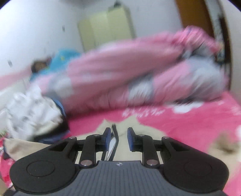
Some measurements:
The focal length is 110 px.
I need to know which of the spot at pixel column 191, row 143 and the quilt at column 135, row 72 is farther from the camera.
(a) the spot at pixel column 191, row 143
(b) the quilt at column 135, row 72
=> b
How far back from the lens is the spot at pixel column 115, row 101?
(a) 87.7 centimeters
(b) 58.5 centimeters
=> b
The spot at pixel column 157, row 64 or the spot at pixel column 157, row 16: which one is farther away from the camera?
(a) the spot at pixel column 157, row 16
(b) the spot at pixel column 157, row 64
=> a
